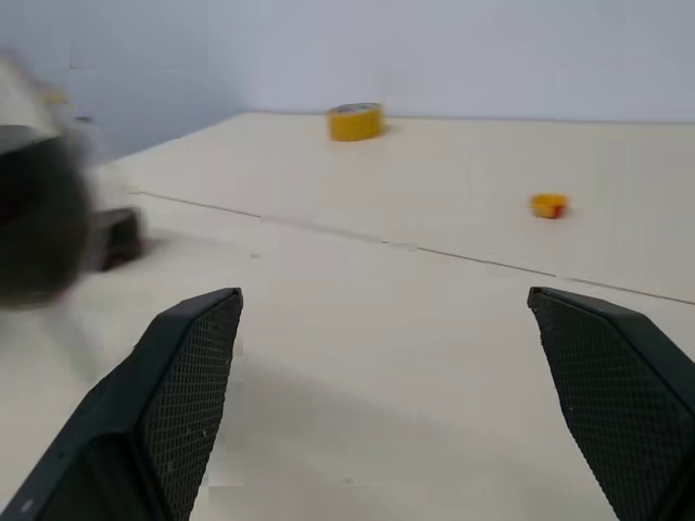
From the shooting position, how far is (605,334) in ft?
0.245

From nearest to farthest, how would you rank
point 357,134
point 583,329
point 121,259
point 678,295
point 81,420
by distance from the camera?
point 81,420 < point 583,329 < point 678,295 < point 121,259 < point 357,134

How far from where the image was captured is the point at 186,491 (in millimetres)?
69

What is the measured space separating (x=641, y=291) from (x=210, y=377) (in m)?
0.277

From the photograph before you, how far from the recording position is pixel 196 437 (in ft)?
0.239

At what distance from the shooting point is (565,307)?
0.088 m

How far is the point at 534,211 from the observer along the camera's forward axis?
0.361 meters

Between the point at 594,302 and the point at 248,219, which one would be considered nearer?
the point at 594,302

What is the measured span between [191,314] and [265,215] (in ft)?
1.163

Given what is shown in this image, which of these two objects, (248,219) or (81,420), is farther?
(248,219)

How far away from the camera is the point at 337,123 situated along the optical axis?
2.014ft

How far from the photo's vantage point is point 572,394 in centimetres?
8.5

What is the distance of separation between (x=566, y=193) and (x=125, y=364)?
41.7cm

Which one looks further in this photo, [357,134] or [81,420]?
[357,134]

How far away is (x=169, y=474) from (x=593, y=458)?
0.073 meters

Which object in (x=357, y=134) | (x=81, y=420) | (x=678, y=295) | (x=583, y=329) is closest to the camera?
(x=81, y=420)

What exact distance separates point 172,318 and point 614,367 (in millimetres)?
77

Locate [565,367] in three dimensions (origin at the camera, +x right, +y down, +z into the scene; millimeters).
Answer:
(46, 22, 88)

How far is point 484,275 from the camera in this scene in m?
0.296

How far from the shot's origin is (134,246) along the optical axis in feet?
1.259

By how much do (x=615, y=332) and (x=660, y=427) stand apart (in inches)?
0.63

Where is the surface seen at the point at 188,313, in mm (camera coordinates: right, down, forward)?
(-28, 9, 77)

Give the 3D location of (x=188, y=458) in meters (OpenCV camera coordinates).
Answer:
(-0.025, 0.032, 0.070)
